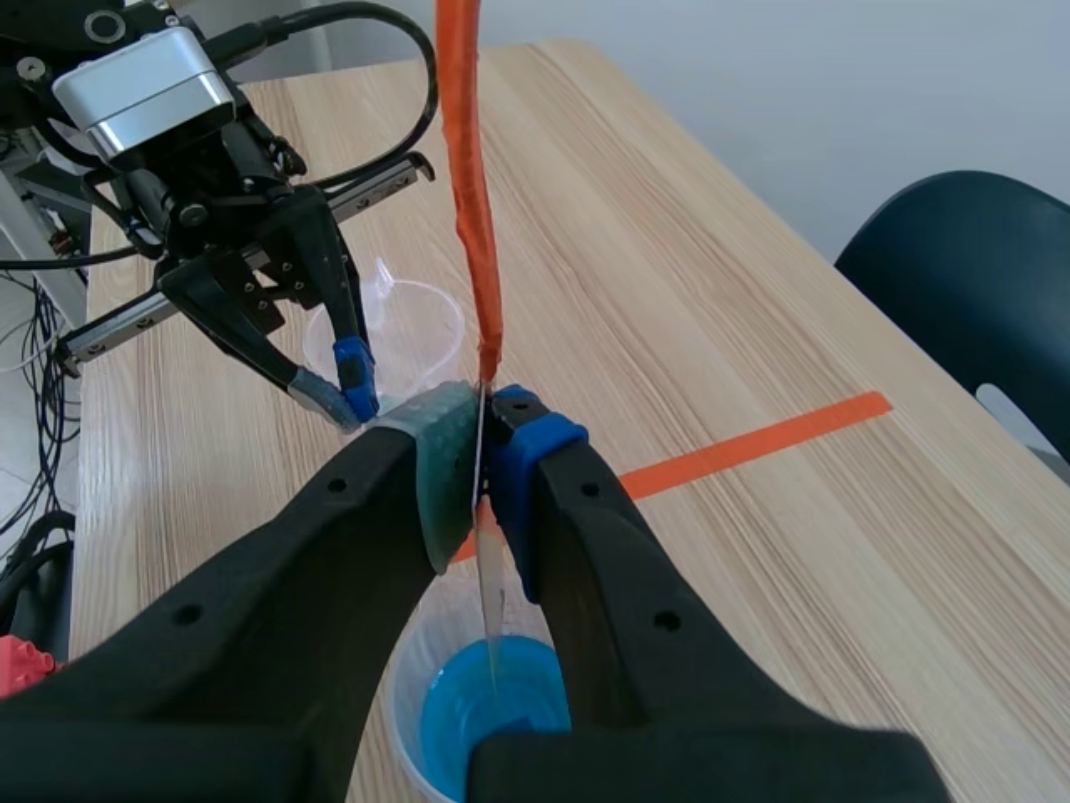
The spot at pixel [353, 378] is 175 mm above the table.
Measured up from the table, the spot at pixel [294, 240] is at 202 mm.
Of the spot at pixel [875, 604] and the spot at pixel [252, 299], the spot at pixel [875, 604] is lower.
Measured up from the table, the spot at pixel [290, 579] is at 292 mm.
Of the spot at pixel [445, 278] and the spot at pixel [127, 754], the spot at pixel [127, 754] is higher.
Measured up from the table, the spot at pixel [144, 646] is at 299 mm.
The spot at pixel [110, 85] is 272 mm above the table.
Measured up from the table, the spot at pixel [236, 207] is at 215 mm.
